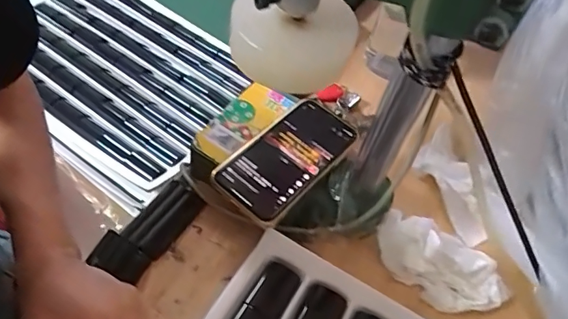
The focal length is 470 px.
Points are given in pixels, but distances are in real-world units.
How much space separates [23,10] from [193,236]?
0.240 meters

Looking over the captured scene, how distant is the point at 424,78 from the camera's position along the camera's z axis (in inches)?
12.26

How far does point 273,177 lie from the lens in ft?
1.435

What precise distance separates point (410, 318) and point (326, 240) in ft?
0.345

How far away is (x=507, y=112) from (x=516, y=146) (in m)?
0.036

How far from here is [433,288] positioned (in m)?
0.443

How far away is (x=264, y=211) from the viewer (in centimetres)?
41.6

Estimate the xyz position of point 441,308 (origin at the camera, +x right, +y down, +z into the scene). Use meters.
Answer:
(0.146, 0.138, 0.435)

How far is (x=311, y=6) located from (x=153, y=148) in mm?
487

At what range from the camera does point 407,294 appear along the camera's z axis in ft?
1.477

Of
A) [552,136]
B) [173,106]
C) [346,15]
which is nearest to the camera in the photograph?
[346,15]

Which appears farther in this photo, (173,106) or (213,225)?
(173,106)

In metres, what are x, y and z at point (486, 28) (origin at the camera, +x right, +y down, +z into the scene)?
(0.116, -0.075, 0.269)

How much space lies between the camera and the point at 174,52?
35.40 inches

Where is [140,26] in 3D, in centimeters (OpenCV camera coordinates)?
(-28.4, -26.4, 93.1)

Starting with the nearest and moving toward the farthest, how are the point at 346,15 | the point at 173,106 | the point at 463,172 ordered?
the point at 346,15 → the point at 463,172 → the point at 173,106

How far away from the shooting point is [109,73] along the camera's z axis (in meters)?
0.851

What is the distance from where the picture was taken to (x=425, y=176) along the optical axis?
20.78 inches

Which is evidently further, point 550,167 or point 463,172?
point 463,172

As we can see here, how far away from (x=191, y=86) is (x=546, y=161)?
592 millimetres

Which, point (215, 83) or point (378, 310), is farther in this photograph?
point (215, 83)

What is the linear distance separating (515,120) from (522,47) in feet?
0.242

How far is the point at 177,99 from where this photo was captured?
0.825 meters
